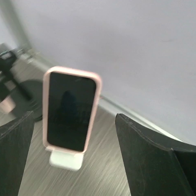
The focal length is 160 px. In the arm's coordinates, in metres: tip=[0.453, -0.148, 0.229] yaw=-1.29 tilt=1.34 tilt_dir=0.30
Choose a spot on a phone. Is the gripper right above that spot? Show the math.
Phone: at (71, 110)
Going straight down, the gripper lands at: (82, 142)
Offset right in the image ≈ -0.013 m
Offset up in the image ≈ 0.037 m
Image right, in the arm's axes = (cos(yaw), sin(yaw)) = (cos(-1.29), sin(-1.29)) = (0.277, -0.961)
Image up, in the arm's axes = (-sin(yaw), cos(yaw)) = (0.961, 0.277)
Move = offset right × image right + offset up × image up = -0.013 × (0.277, -0.961) + 0.037 × (0.961, 0.277) = (0.032, 0.023) m
Goal = tip + move = (0.453, -0.148) + (0.032, 0.023) = (0.485, -0.125) m
Distance to move = √(0.032² + 0.023²) = 0.039 m
Lined up (within 0.02 m)? 0.039 ≥ 0.02, so no
